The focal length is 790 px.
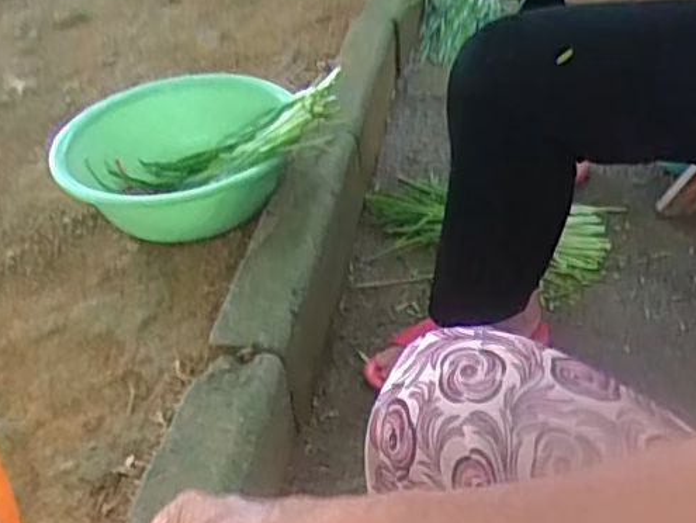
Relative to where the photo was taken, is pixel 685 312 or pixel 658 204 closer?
pixel 685 312

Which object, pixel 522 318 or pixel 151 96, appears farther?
pixel 151 96

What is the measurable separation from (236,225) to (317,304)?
183 millimetres

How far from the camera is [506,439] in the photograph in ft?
1.117

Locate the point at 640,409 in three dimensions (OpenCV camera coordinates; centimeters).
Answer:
(13.0, 6.6, 35.0)

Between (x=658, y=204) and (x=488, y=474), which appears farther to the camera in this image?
(x=658, y=204)

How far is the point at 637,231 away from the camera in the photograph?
129.3 centimetres

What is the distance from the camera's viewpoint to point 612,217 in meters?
1.340

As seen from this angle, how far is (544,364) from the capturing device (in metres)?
0.366

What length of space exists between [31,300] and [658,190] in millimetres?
1063

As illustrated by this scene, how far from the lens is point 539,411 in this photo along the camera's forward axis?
344 mm

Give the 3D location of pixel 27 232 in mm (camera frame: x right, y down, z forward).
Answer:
(-483, -43, 1191)

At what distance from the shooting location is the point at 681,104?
2.507 ft

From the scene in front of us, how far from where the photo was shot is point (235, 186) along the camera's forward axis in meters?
1.056

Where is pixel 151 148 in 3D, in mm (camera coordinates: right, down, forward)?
(-345, -199, 1383)

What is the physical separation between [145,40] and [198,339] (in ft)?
3.690

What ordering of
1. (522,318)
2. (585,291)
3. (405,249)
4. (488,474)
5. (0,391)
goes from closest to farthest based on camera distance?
1. (488,474)
2. (0,391)
3. (522,318)
4. (585,291)
5. (405,249)

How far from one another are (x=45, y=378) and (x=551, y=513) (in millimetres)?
780

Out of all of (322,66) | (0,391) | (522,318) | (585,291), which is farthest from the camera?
(322,66)

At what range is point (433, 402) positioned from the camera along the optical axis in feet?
1.179

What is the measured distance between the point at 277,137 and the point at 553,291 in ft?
1.593

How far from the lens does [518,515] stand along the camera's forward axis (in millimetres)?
282

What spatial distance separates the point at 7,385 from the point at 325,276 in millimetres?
420
